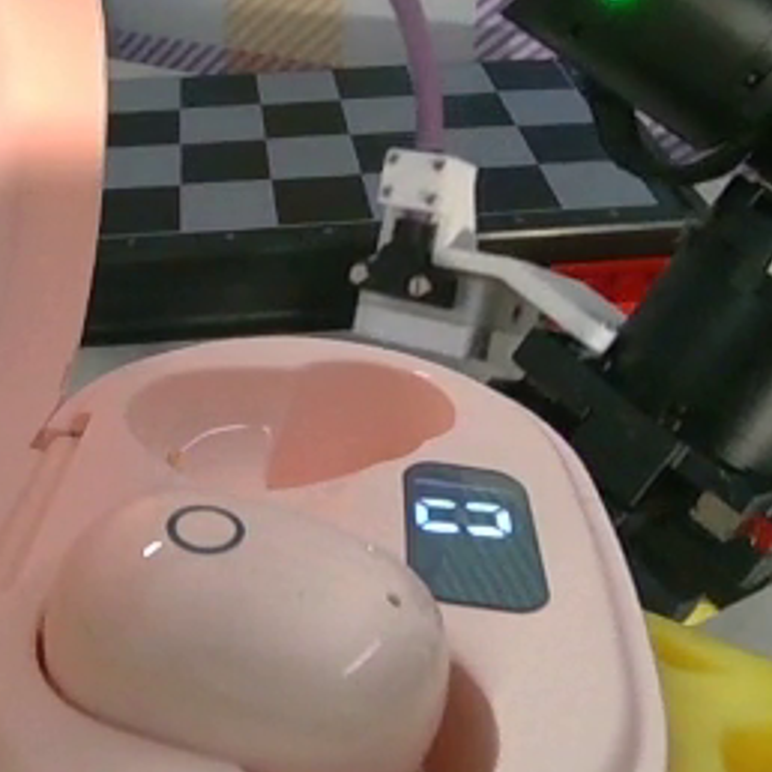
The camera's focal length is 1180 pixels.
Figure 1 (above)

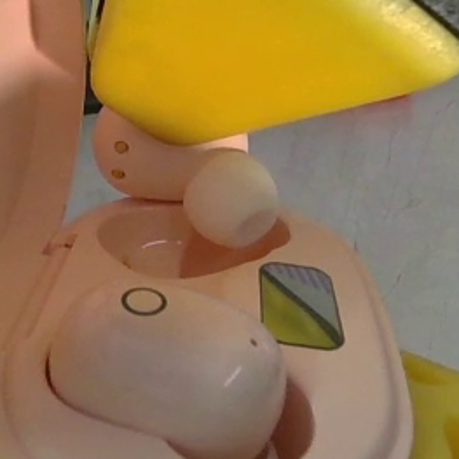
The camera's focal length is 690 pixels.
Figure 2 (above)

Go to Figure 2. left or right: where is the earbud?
Left.
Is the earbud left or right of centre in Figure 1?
Left.
